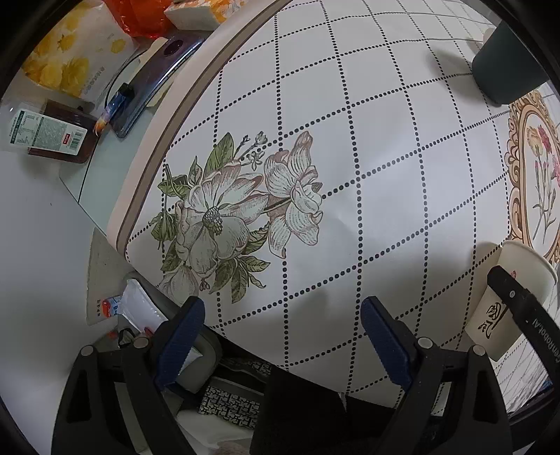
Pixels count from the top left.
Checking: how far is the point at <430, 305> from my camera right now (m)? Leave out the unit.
0.144
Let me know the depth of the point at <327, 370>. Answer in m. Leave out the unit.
0.162
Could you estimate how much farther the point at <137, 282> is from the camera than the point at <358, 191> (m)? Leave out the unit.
0.354
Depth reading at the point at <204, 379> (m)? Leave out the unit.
0.542
